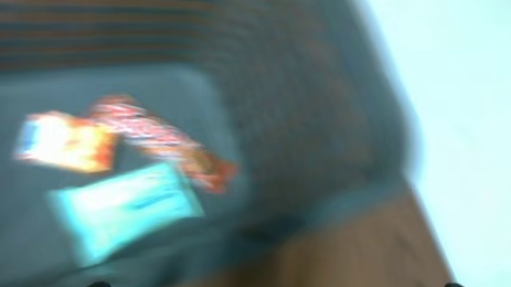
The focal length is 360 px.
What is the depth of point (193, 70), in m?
0.50
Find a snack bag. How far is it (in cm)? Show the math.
Position in the image: (163, 142)
Endpoints: (99, 101), (226, 183)
Size in pixels = sqrt((226 - 99)^2 + (183 - 101)^2) = 151 px
Physical size ≈ 18.4 cm
Distance from the camera = focal length * physical size / size in pixels = 360 * 18.4 / 151 = 43.9 cm
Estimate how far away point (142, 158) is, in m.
0.43
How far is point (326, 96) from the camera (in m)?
0.37
